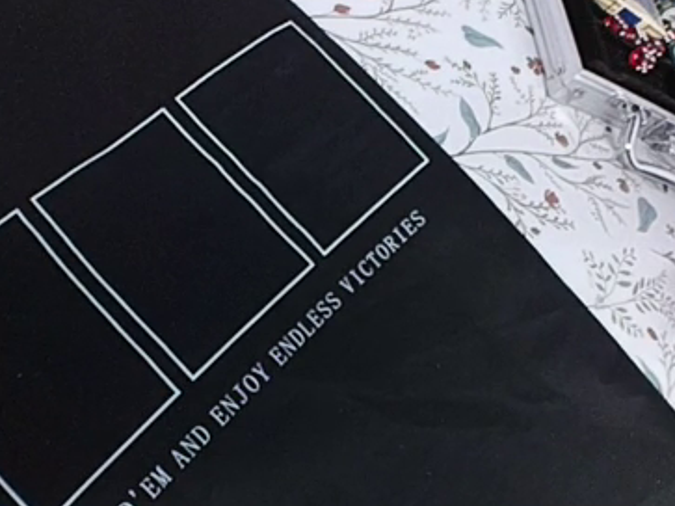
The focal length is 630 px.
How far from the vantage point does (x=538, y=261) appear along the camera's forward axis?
0.304 metres

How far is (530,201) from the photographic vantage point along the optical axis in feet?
1.128

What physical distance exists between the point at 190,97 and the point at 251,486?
16.4 centimetres

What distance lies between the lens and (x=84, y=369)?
0.211 m

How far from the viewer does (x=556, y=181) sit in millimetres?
361

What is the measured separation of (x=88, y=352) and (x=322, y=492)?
0.331 ft

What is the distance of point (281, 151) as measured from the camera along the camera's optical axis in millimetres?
274

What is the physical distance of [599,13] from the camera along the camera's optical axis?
0.454 meters

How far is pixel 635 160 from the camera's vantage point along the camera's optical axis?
398mm

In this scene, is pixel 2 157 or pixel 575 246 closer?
pixel 2 157

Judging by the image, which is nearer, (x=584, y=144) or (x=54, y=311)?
(x=54, y=311)

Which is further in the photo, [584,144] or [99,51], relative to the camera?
[584,144]

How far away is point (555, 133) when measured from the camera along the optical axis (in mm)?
380

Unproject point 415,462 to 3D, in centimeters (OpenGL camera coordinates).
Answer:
(3.1, -8.5, -24.6)

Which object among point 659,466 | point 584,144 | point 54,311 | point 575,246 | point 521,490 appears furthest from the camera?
point 584,144

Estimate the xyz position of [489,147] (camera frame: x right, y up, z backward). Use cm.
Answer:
(8.5, 6.0, -34.8)

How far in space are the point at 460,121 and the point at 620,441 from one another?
0.193 meters

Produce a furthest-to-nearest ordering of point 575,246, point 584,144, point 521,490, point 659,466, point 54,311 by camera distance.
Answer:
point 584,144, point 575,246, point 659,466, point 521,490, point 54,311

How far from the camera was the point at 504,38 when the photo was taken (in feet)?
1.321

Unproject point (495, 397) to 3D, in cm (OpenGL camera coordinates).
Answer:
(7.0, -6.4, -27.1)

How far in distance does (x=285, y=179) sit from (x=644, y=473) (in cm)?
22.9

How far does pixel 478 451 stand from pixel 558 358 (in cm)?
6.6

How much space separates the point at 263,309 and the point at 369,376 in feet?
0.166
